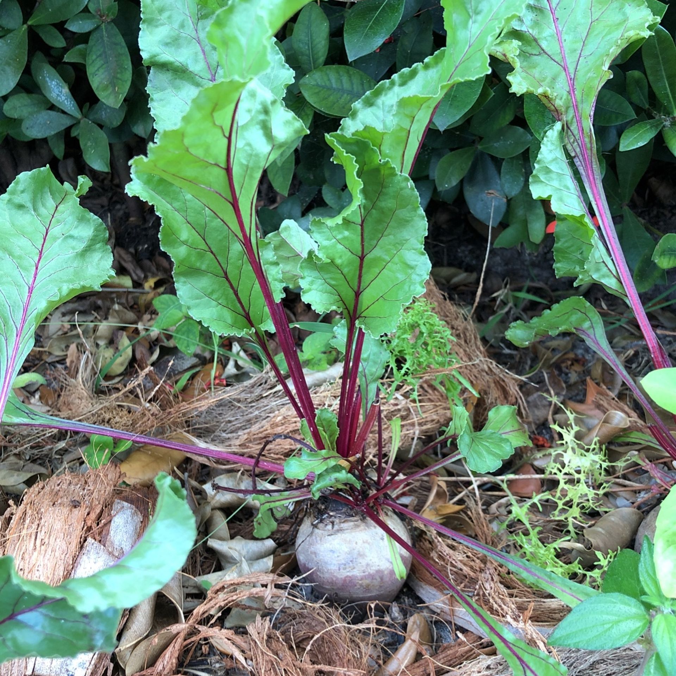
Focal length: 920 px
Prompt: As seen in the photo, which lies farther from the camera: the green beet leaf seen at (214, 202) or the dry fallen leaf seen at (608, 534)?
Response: dry fallen leaf

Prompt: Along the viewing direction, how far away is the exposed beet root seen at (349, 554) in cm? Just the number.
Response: 62.5

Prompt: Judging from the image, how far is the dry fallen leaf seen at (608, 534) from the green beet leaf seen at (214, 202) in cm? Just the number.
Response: 37.1

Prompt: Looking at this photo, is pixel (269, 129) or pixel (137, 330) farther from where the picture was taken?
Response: pixel (137, 330)

